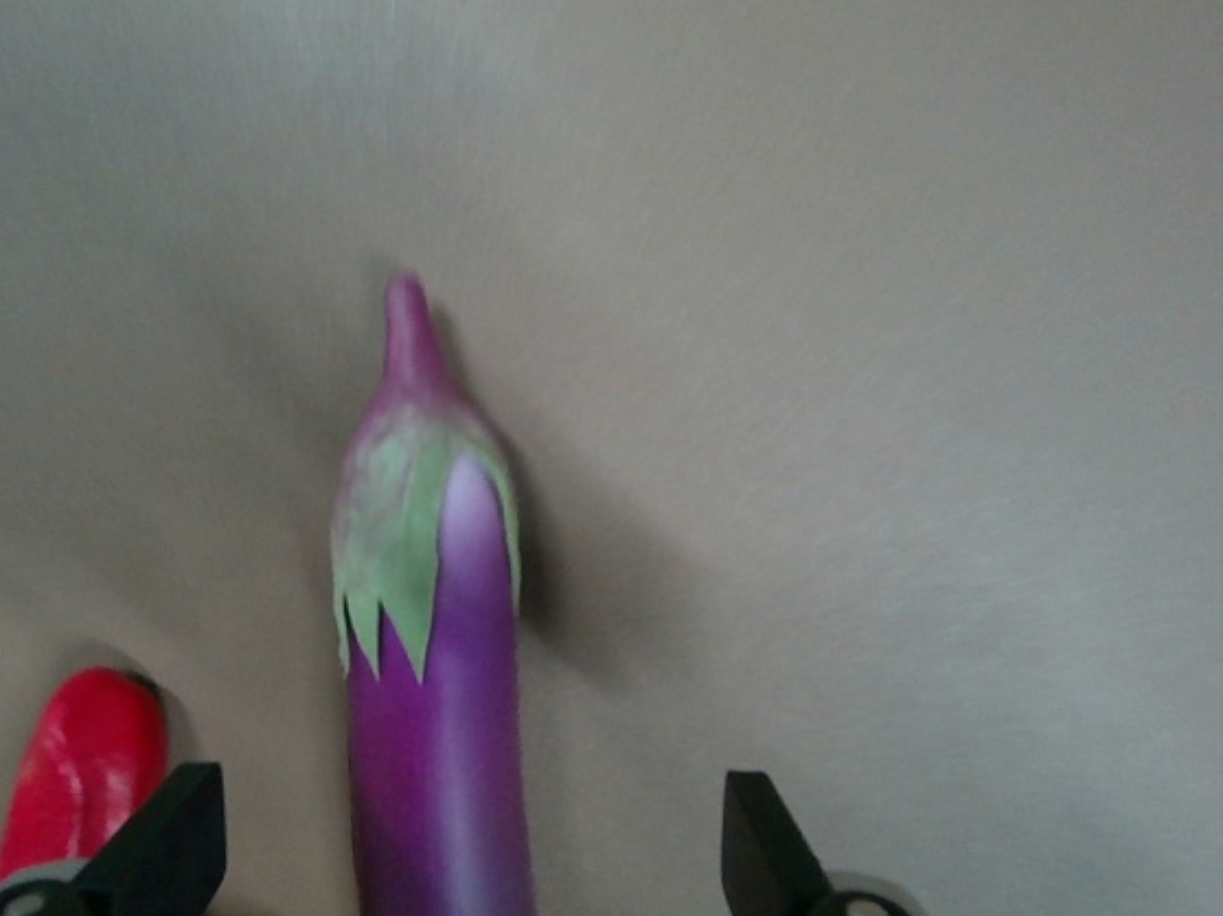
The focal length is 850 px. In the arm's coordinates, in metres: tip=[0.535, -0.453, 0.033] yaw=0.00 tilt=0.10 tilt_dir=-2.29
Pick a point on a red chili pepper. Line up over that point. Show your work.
Red chili pepper: at (95, 757)
Where the gripper would land: (475, 818)
Offset right in the image ≈ -0.087 m
Offset up in the image ≈ 0.003 m
Image right, in the arm's axes = (cos(yaw), sin(yaw)) = (cos(0.00), sin(0.00)) = (1.000, 0.000)
Image up, in the arm's axes = (-sin(yaw), cos(yaw)) = (0.000, 1.000)
Move = offset right * image right + offset up * image up = -0.087 * (1.000, 0.000) + 0.003 * (0.000, 1.000) = (-0.087, 0.003) m
Target = tip + move = (0.535, -0.453) + (-0.087, 0.003) = (0.448, -0.450) m
Length of the move = sqrt((-0.087)^2 + 0.003^2) = 0.087 m
Lined up before the move (within 0.02 m)? 0.087 >= 0.02, so no
